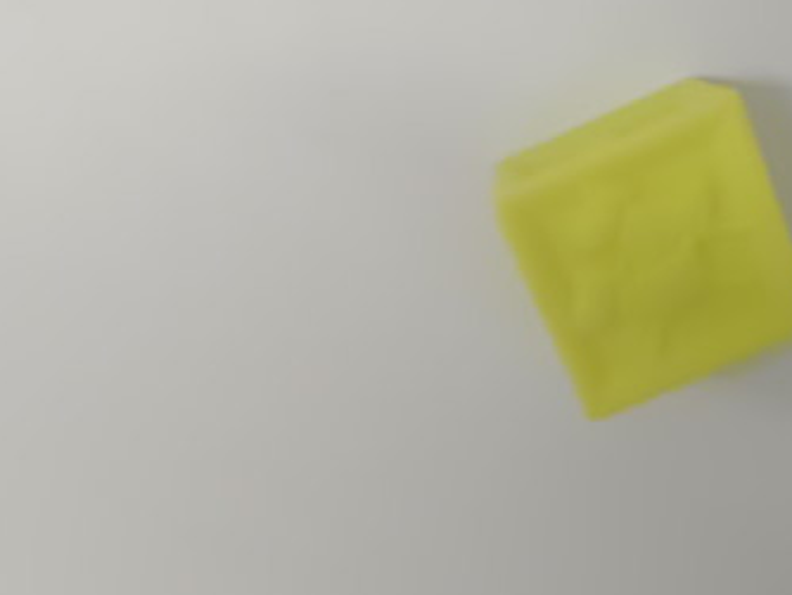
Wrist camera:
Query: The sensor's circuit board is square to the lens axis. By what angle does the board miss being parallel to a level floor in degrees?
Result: ~13°
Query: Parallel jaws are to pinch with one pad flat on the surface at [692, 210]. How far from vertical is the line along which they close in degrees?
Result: ~3°
